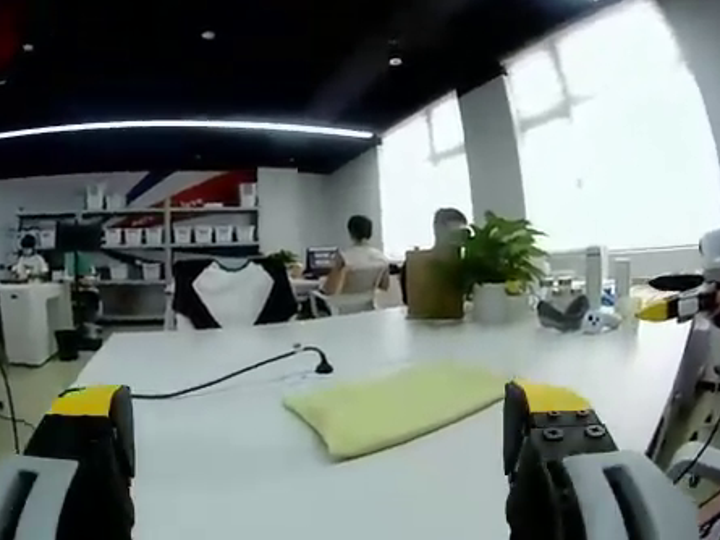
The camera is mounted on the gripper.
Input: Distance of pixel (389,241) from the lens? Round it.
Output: I'd say 466 cm.
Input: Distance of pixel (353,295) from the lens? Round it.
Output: I'd say 288 cm.
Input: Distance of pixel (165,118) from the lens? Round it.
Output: I'd say 316 cm.
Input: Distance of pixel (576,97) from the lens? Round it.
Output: I'd say 203 cm.
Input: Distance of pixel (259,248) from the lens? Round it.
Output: I'd say 519 cm.
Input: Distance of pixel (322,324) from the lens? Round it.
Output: I'd say 123 cm.
